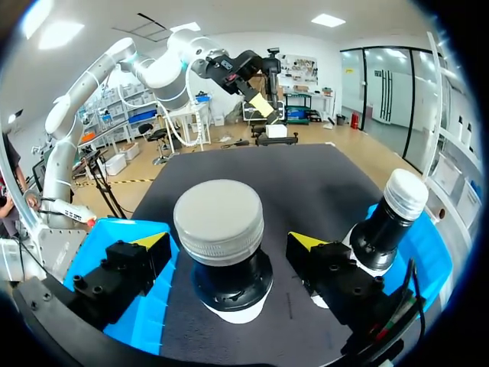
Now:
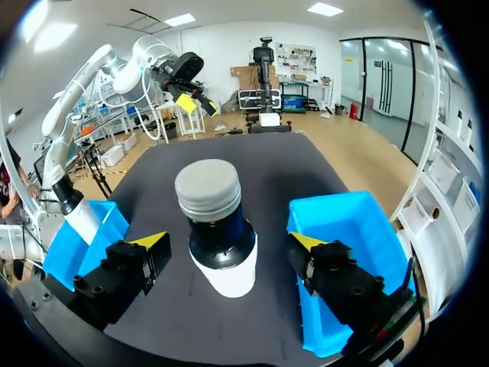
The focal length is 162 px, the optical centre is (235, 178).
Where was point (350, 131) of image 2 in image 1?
[352, 141]
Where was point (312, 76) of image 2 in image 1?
[314, 87]
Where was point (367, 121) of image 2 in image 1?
[367, 131]
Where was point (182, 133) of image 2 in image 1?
[187, 144]
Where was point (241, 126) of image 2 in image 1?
[247, 137]
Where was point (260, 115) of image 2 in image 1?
[267, 126]
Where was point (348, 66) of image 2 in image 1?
[349, 77]
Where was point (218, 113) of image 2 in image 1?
[222, 124]
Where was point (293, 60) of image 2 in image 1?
[296, 71]
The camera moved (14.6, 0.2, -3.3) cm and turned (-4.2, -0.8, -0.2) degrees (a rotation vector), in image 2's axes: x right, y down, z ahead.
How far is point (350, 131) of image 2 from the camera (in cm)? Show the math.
Match in image 1: (352, 141)
Lens distortion: too large to triangulate
Estimated depth ≈ 242.2 cm
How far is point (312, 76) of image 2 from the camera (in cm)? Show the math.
Match in image 1: (314, 87)
Lens distortion: too large to triangulate
Estimated depth ≈ 330.6 cm
